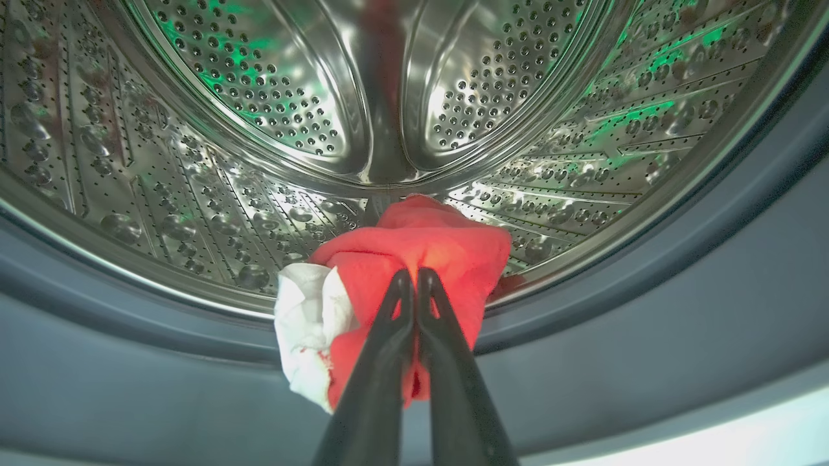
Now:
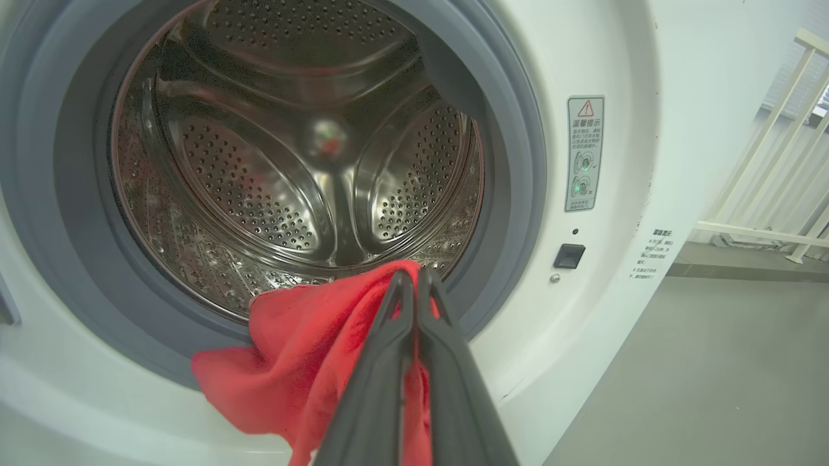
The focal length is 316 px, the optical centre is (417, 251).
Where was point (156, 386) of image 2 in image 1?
out of view
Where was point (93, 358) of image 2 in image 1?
out of view
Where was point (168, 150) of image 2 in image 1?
out of view
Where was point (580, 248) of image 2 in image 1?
out of view
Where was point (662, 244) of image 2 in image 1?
out of view
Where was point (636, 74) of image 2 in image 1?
out of view
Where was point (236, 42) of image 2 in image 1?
out of view
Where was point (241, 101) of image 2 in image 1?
out of view
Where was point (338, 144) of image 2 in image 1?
out of view
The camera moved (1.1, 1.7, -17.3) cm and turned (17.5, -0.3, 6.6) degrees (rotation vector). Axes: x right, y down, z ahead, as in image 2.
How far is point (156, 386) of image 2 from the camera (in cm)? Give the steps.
Same point in image 1: out of view, so can't triangulate
Depth ≈ 23.9 cm
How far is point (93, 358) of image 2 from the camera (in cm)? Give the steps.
Same point in image 1: out of view, so can't triangulate
Depth ≈ 21.5 cm
